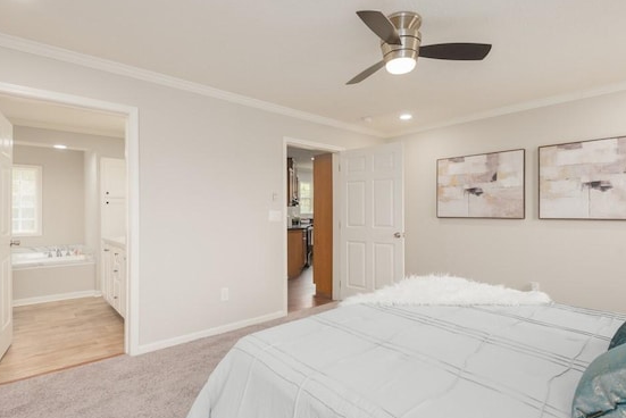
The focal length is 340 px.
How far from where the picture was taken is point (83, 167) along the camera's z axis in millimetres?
5842

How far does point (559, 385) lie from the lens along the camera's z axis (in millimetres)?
1110

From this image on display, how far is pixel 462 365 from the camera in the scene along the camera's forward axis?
1.26 meters

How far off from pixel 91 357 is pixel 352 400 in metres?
2.76

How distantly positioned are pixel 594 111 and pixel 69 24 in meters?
4.37

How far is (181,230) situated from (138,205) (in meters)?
0.43

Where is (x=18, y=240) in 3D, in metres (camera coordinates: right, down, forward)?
(-4.51, 0.48, 5.27)

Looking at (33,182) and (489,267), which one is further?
(33,182)

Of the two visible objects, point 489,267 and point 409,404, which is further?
point 489,267

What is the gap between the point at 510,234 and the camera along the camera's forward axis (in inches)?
147

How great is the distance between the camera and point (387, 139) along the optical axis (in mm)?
5091

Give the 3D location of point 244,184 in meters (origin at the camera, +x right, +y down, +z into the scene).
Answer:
(-0.71, -0.26, 3.56)

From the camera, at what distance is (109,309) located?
14.3 ft

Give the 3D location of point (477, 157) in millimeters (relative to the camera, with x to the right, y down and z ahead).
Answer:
(1966, -618, 3975)

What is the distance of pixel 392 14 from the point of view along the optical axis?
196 cm

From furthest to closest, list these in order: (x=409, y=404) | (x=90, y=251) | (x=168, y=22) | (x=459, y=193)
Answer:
(x=90, y=251) > (x=459, y=193) > (x=168, y=22) > (x=409, y=404)

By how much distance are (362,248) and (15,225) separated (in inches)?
214

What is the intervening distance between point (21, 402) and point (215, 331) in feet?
4.78

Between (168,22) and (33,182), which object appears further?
(33,182)

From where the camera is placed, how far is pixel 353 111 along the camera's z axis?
3.99 m

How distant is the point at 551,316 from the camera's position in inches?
72.3

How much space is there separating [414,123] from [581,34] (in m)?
2.30

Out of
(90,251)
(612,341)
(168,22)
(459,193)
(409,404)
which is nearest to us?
(409,404)
